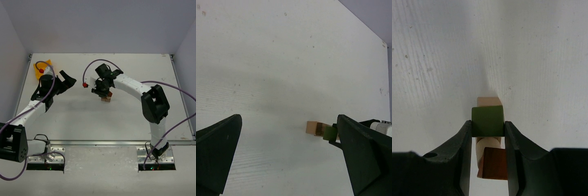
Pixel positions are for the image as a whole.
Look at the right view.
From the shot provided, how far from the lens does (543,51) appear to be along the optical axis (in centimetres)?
19.0

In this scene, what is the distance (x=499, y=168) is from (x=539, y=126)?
0.129 m

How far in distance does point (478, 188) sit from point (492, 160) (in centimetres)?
17.5

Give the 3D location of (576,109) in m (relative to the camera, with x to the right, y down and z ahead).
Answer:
(0.122, 0.016, 0.224)

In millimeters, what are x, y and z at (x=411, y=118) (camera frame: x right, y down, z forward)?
(-105, 27, 213)

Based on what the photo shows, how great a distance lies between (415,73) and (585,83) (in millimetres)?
219

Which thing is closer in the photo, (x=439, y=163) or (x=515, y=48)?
(x=439, y=163)

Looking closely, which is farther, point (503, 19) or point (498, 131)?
point (503, 19)

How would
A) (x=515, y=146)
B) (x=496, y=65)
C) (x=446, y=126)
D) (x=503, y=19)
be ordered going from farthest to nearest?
(x=446, y=126) > (x=496, y=65) > (x=503, y=19) > (x=515, y=146)

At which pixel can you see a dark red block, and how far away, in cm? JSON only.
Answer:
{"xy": [495, 163], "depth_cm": 13.3}

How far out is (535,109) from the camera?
9.03 inches

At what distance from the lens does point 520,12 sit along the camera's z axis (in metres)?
0.173

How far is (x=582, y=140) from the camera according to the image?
24.7 cm

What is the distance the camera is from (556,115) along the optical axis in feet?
0.751

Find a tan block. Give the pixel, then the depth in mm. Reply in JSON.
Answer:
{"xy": [489, 100], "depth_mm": 203}

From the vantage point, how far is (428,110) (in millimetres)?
213

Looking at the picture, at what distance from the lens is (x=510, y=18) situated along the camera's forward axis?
175 millimetres

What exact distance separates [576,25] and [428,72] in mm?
181

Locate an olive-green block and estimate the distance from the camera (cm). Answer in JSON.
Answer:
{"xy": [487, 119], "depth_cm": 14.1}

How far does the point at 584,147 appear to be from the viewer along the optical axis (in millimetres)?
249
